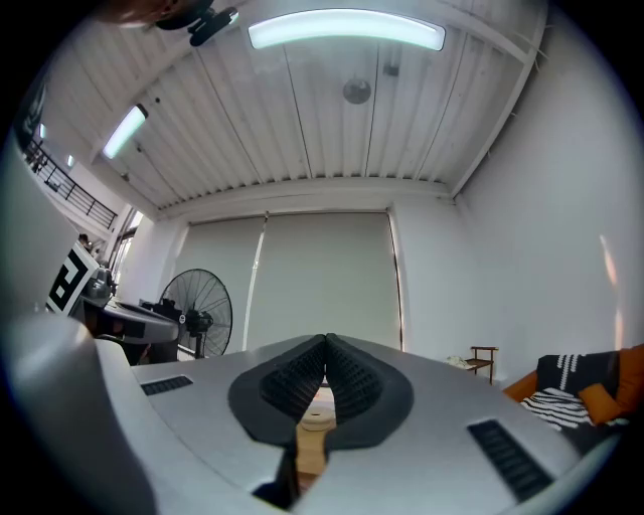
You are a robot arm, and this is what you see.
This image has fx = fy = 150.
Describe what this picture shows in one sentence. A wide fisheye view past a gripper with black textured fingers shows a white room with a large fan, pale covered windows, overhead lights and a seat with cushions and a blanket.
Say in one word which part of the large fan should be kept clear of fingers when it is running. Blades
Find the depth of the ribbed ceiling seen at (301, 132). Round it. Spell it out. one hundred forty-eight centimetres
Let me check the distance from the point at (274, 232) to the point at (312, 314). Round it. Spell it out. one hundred thirty centimetres
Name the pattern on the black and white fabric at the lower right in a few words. Black and white stripes
